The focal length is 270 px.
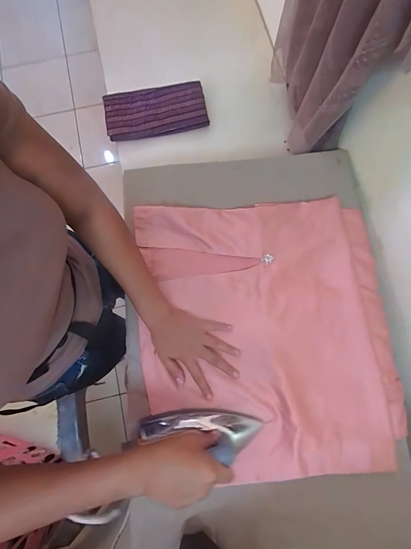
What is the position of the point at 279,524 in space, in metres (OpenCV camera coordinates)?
(0.119, 0.403, 0.435)

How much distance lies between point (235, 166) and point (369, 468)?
1.955 ft

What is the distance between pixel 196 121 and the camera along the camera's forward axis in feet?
2.37

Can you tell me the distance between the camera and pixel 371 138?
53.3 centimetres

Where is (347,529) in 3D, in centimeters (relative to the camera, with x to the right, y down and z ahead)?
(21.9, 39.3, 41.6)

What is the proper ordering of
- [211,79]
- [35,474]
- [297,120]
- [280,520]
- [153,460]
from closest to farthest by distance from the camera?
[35,474]
[153,460]
[280,520]
[297,120]
[211,79]

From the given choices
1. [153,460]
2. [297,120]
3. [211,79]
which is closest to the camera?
[153,460]

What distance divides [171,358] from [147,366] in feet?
0.16

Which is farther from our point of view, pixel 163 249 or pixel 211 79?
pixel 211 79

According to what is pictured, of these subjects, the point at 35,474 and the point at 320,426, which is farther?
the point at 320,426

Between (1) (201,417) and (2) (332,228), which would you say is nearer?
(1) (201,417)

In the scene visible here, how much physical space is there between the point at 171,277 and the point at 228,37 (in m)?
0.99

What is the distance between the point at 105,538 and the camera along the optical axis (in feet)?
2.67

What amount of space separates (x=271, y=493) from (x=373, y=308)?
36.3cm

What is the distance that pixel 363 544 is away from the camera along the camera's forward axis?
414mm

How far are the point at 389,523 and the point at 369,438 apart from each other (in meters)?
0.12

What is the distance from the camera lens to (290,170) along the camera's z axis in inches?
22.05

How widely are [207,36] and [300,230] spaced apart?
3.222 ft

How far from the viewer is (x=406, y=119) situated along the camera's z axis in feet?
1.52

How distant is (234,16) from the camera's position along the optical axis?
952 millimetres

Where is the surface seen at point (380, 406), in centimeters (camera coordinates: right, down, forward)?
(29.6, 22.2, 45.6)

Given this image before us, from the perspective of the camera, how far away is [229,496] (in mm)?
443

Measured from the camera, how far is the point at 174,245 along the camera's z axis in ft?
1.75
